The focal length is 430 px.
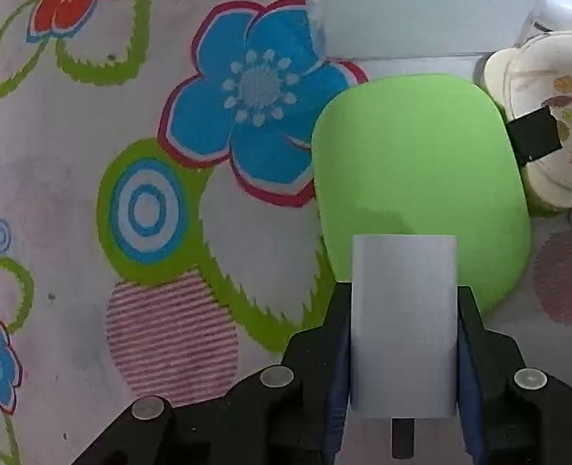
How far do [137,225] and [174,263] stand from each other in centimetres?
2.2

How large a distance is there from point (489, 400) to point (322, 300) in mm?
82

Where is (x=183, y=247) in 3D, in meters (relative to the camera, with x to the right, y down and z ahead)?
(-0.040, 0.006, 0.161)

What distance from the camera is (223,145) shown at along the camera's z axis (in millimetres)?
163

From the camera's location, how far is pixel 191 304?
158 mm

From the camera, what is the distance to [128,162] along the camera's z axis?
0.559ft

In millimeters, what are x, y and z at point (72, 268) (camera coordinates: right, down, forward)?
(-94, 17, 170)

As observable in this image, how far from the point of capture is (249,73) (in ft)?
0.545

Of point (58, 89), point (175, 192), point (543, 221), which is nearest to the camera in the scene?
point (543, 221)

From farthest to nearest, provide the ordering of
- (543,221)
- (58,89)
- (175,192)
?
(58,89), (175,192), (543,221)

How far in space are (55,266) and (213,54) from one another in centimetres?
11.5

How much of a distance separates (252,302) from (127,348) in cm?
5.8

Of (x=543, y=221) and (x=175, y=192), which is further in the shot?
(x=175, y=192)

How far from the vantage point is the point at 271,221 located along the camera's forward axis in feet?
0.511

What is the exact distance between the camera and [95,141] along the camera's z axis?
0.576 ft

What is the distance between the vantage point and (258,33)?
0.168 meters

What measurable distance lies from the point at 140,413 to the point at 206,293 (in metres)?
0.082

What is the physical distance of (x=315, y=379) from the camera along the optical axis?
84 millimetres

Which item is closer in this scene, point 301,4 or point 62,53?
point 301,4

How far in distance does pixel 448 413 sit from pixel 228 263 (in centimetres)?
9.4

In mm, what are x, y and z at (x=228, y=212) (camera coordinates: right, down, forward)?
(-22, -7, 159)

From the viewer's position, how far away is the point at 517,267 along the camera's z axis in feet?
0.433
